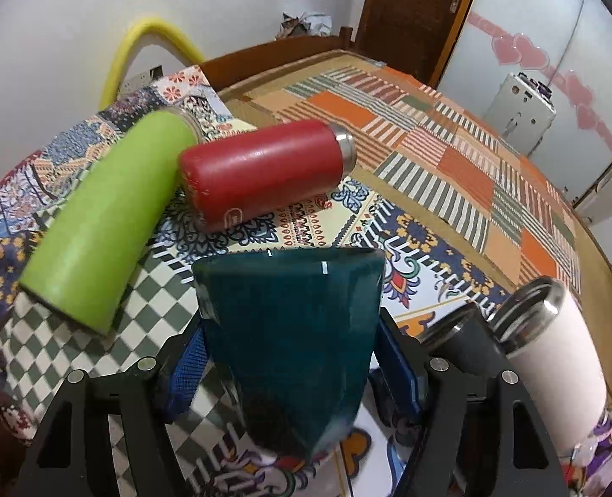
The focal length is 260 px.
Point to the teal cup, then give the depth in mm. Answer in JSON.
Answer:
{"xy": [293, 339], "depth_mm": 75}

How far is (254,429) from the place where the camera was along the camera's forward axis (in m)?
0.084

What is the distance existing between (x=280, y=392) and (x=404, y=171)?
550mm

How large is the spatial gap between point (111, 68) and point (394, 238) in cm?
116.0

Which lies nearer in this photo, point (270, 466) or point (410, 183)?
point (270, 466)

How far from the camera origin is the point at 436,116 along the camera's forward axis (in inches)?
28.90

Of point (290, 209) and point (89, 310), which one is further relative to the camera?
point (290, 209)

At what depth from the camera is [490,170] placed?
63.3 cm

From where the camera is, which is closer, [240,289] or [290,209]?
[240,289]

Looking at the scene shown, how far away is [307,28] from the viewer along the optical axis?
47.76 inches

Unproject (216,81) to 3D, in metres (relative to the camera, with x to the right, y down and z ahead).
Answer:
(-0.224, -0.432, 0.552)

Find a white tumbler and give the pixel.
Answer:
[554,347]

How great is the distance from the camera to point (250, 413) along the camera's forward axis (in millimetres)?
83

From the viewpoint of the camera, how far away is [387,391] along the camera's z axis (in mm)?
138

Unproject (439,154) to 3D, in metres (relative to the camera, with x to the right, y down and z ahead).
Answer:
(0.355, -0.243, 0.600)

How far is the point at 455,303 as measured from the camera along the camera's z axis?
180 mm

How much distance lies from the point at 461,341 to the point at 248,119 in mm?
595

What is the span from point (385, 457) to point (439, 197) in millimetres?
511

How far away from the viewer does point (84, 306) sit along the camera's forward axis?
9.1 cm
